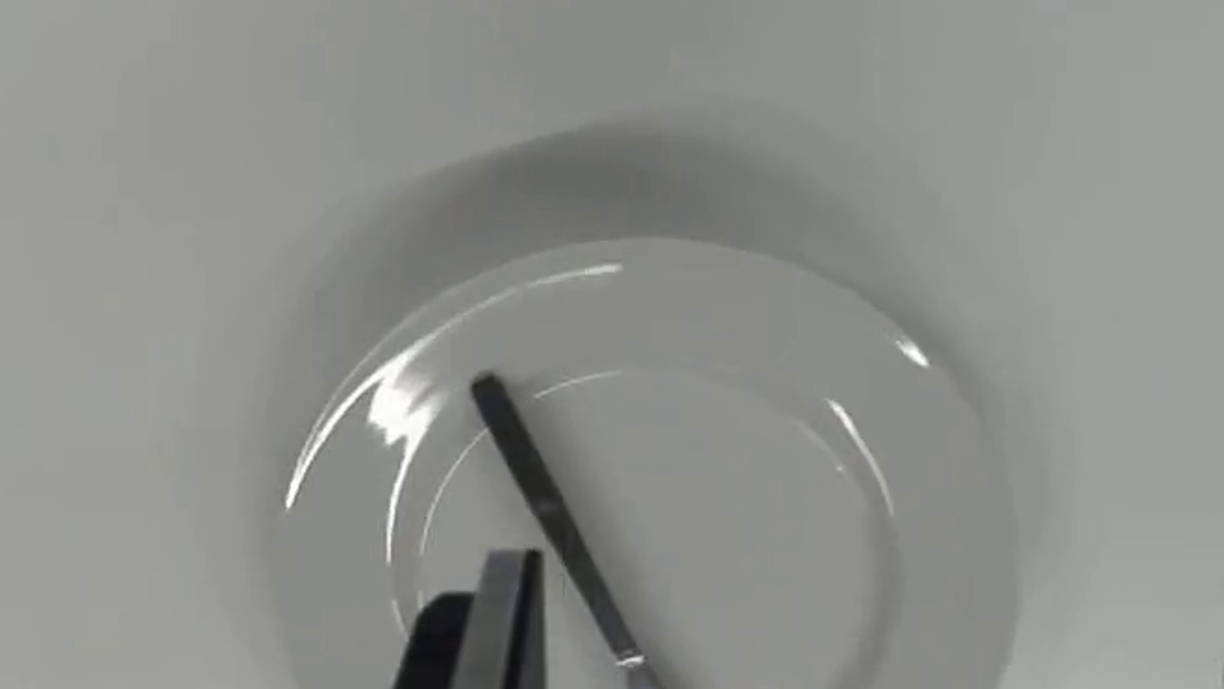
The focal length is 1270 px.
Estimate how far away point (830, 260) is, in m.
0.418
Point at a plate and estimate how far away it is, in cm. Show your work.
Position in the image: (763, 439)
Endpoints: (311, 432), (1012, 628)
Size in pixels = sqrt((1012 - 311)^2 + (628 - 432)^2) = 728 px
True size ≈ 24.7 cm
Distance from the camera = focal length * true size / size in pixels = 1270 * 24.7 / 728 = 43.1 cm
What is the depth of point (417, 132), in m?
0.406
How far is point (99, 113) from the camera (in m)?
0.405
